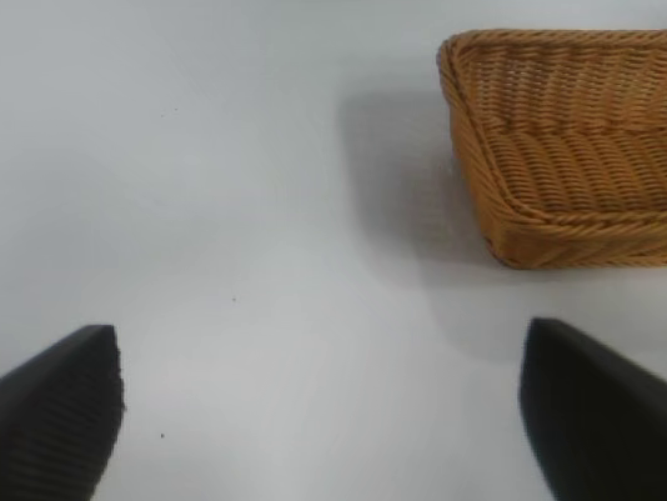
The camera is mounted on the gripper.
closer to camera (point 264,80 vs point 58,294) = point 58,294
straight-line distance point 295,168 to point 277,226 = 5.9 cm
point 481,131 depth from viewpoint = 41.0 cm
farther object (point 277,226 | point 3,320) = point 277,226
